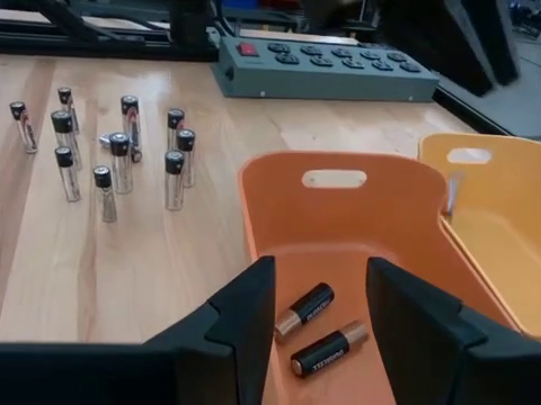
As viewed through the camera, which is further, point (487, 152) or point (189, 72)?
point (189, 72)

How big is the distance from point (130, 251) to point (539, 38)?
20.674ft

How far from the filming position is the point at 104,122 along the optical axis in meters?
0.378

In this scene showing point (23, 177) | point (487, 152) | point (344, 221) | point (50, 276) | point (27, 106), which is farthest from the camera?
point (27, 106)

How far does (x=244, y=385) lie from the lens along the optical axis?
6.4 centimetres

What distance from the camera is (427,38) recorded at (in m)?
0.213

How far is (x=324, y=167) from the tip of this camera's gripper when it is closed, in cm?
14.0

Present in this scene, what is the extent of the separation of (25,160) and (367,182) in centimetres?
28.0

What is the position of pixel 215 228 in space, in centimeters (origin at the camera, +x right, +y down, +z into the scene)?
(-4.2, 2.0, 28.3)

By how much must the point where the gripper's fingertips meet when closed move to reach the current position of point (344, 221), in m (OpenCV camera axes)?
(0.039, -0.005, 0.160)

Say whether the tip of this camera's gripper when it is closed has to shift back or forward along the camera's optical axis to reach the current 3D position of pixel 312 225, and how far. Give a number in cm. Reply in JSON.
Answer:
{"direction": "forward", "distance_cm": 15.7}

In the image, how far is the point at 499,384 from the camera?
48mm

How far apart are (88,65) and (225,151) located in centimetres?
24.4

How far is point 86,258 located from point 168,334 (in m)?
0.211

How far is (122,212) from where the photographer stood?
0.927ft

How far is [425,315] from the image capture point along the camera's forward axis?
0.068 m

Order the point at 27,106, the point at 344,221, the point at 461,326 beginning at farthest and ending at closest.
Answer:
the point at 27,106 > the point at 344,221 > the point at 461,326

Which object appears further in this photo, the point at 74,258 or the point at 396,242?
the point at 396,242

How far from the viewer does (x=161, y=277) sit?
241mm

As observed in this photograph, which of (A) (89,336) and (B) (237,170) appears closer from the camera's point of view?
(A) (89,336)

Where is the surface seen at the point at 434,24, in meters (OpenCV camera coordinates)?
(0.094, -0.103, 0.205)

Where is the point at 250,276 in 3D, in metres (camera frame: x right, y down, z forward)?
(-0.005, 0.018, 0.089)

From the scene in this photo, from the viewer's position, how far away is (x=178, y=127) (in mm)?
318

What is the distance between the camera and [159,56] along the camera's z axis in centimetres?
51.8

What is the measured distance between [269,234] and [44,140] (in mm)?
234

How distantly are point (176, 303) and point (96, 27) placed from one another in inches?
16.78

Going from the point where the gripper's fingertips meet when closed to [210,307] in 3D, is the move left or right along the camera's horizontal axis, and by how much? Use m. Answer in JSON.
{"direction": "left", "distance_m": 0.028}
